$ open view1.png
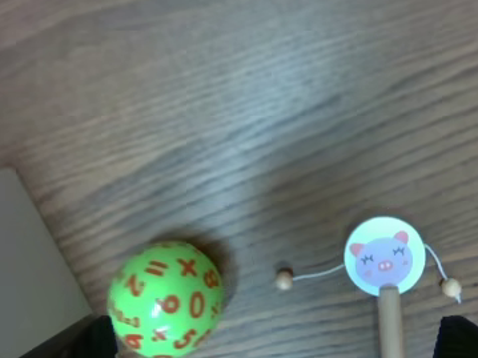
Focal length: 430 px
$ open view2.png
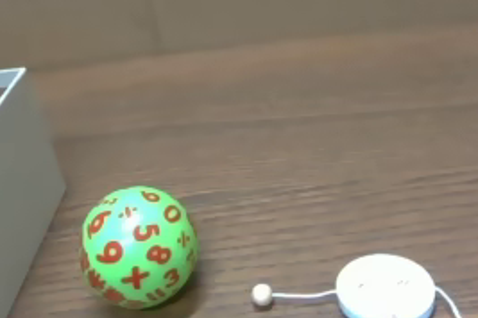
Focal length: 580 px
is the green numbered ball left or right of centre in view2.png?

left

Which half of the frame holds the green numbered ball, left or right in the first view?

left

